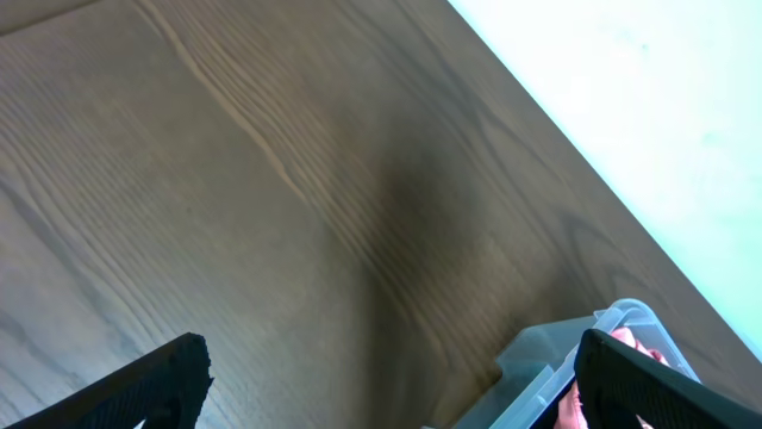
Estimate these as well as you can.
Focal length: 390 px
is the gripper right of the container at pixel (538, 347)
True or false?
false

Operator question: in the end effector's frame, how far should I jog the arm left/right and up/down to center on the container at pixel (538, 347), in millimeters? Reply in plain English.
To line the gripper up with the container at pixel (538, 347) in its own frame, it should move 161 mm to the right and 224 mm down.

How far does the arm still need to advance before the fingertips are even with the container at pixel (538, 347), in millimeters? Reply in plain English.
The gripper's remaining advance to be level with the container at pixel (538, 347) is 225 mm.

